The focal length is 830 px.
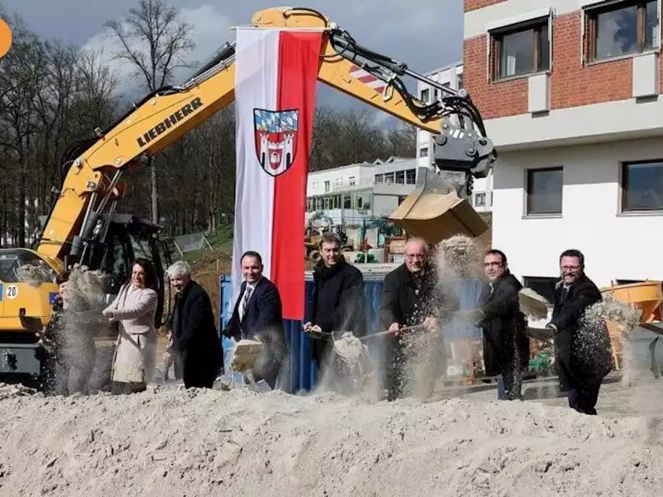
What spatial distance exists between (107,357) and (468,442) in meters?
4.25

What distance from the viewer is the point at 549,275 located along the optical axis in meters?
16.7

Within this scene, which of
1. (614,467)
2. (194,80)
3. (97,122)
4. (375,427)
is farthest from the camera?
(97,122)

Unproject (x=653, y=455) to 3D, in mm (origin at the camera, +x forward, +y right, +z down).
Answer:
(4281, 1673, 1076)

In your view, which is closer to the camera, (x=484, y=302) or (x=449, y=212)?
(x=484, y=302)

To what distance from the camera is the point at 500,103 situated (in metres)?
17.1

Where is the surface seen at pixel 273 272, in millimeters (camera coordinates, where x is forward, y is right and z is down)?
(8742, -610, 256)

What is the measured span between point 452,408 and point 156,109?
20.8 ft

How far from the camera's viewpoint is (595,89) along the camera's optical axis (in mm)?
15404

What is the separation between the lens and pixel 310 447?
15.5ft

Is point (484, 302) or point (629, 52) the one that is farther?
point (629, 52)

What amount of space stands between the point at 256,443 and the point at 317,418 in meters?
0.51

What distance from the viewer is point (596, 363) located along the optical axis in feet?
20.0

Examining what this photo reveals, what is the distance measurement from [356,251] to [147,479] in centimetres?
3631

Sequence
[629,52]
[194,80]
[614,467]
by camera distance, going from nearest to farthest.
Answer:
[614,467] < [194,80] < [629,52]

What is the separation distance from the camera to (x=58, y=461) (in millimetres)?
5130

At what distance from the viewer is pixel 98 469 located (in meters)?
4.94

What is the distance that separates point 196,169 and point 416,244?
154 feet

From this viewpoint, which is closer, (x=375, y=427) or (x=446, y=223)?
(x=375, y=427)

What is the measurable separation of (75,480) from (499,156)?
1412 centimetres

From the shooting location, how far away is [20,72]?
1447 inches

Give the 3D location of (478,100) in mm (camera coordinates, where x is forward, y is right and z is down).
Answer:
(17667, 3152, -3168)

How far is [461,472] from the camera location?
4293mm
